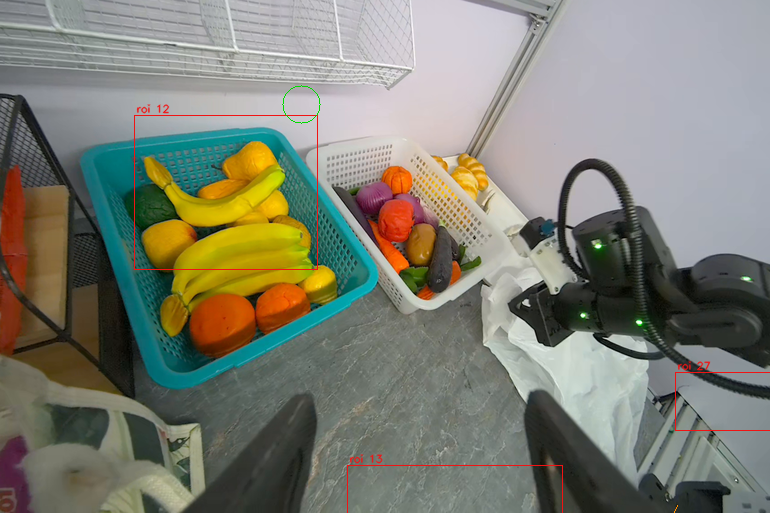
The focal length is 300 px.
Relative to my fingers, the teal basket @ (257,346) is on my left.
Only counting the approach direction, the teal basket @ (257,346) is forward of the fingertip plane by 0.186 m.
